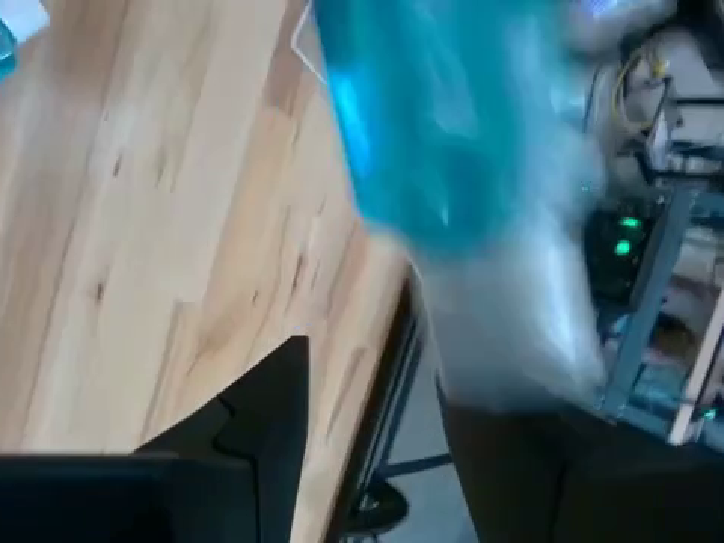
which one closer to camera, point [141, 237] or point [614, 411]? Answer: point [141, 237]
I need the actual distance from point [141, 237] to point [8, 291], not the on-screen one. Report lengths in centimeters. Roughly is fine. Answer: 8 centimeters
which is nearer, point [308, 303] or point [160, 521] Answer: point [160, 521]
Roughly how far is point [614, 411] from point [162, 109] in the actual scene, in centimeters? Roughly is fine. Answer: 318 centimeters
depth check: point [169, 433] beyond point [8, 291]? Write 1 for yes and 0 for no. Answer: 0
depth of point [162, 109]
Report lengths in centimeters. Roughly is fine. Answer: 29 centimeters
